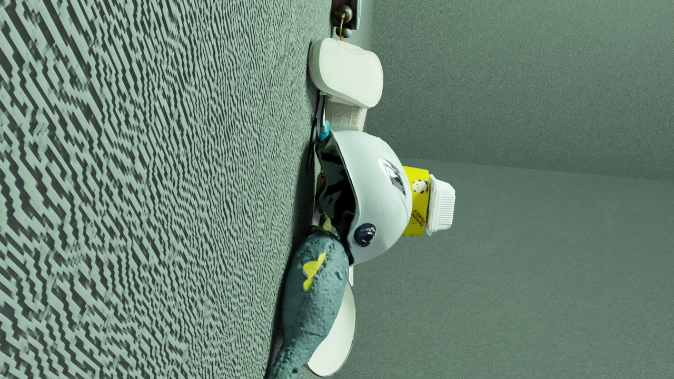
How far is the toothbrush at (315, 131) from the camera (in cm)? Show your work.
Edges: (323, 92), (309, 172)
Physical size across the view: about 14.2 cm
Size in pixels = sqrt((323 - 309)^2 + (172 - 92)^2) = 81 px
Focal length: about 480 px
Distance = focal length * physical size / size in pixels = 480 * 14.2 / 81 = 84.1 cm
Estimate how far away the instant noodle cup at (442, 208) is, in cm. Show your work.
Edges: (432, 174), (428, 234)
Physical size across the view: about 15.6 cm
Size in pixels = sqrt((432 - 428)^2 + (234 - 174)^2) = 60 px
Distance = focal length * physical size / size in pixels = 480 * 15.6 / 60 = 124.8 cm
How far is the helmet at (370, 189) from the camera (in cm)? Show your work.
Edges: (356, 130), (356, 264)
Physical size across the view: about 23.8 cm
Size in pixels = 264 - 130 = 134 px
Distance = focal length * physical size / size in pixels = 480 * 23.8 / 134 = 85.3 cm
